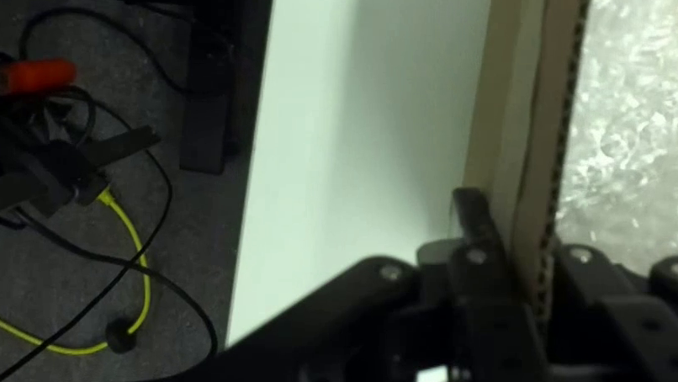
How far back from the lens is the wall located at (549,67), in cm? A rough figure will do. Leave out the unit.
11

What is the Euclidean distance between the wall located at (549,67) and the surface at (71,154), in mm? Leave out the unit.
356

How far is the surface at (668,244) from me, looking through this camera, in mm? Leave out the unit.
210

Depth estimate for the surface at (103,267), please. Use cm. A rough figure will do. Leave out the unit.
116

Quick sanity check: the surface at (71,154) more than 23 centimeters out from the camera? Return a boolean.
true

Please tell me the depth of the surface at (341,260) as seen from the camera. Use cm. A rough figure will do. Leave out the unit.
24

